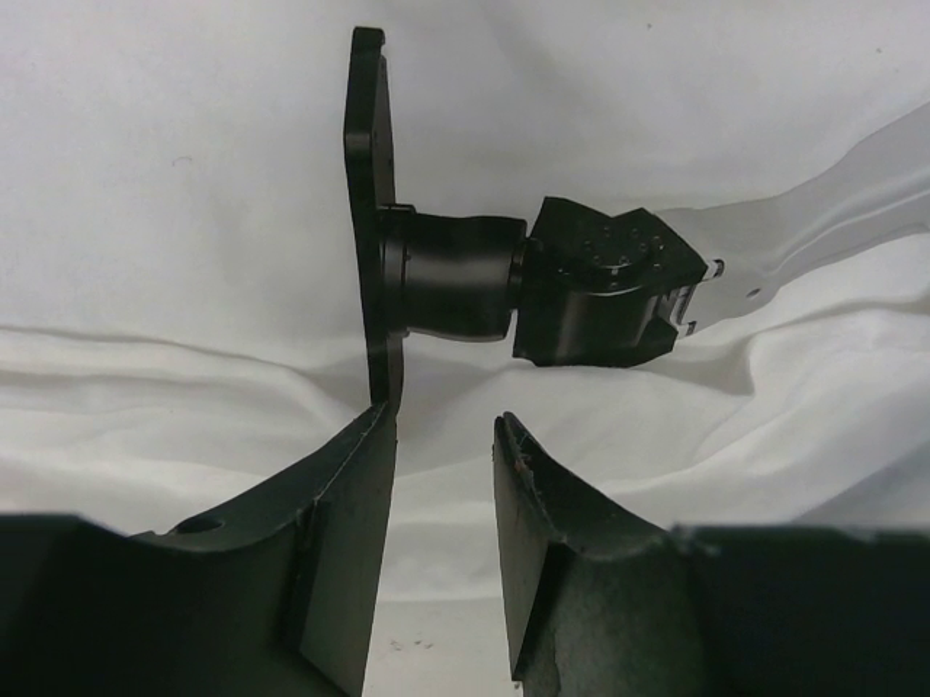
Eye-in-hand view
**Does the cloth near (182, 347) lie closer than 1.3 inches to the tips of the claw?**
no

